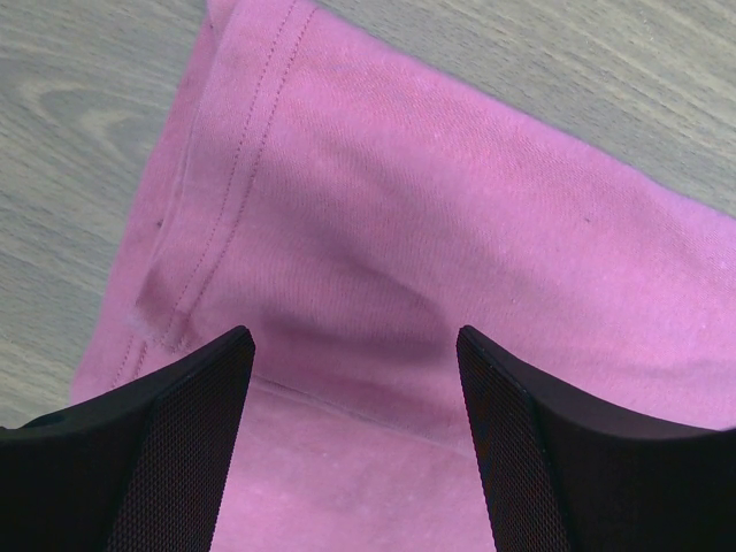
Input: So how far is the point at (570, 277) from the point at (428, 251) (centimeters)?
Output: 5.3 centimeters
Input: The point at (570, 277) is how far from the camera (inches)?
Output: 6.4 inches
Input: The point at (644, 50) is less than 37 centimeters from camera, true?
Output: Yes
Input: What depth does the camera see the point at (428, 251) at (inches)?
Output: 6.3 inches
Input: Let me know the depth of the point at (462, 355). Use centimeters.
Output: 14.3 centimeters
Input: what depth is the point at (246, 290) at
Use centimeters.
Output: 16.0 centimeters
